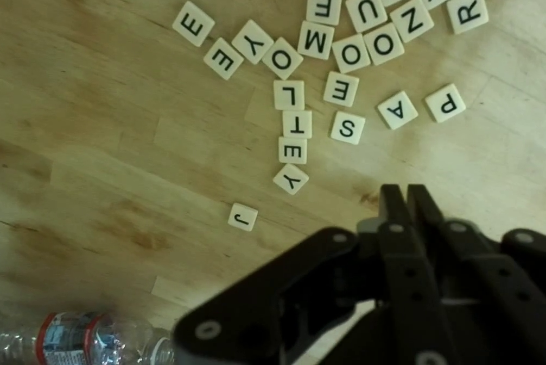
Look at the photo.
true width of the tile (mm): 19
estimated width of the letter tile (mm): 19
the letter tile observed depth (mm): 242
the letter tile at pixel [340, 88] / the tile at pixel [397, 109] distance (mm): 37
